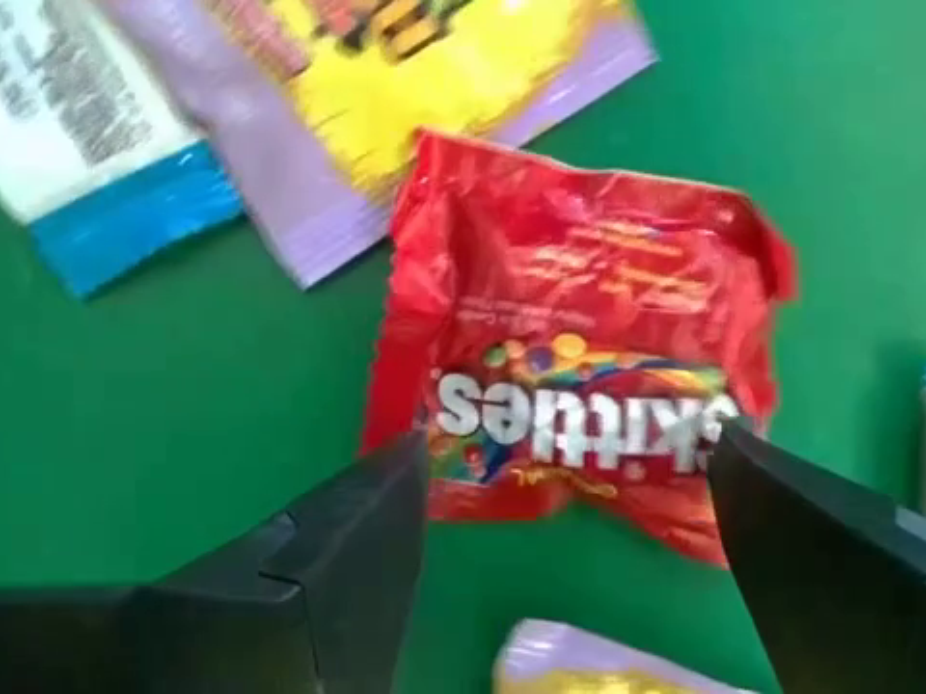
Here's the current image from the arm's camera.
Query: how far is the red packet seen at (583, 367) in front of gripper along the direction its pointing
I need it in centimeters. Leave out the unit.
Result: 0.5
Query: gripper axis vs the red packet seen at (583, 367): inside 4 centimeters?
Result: yes
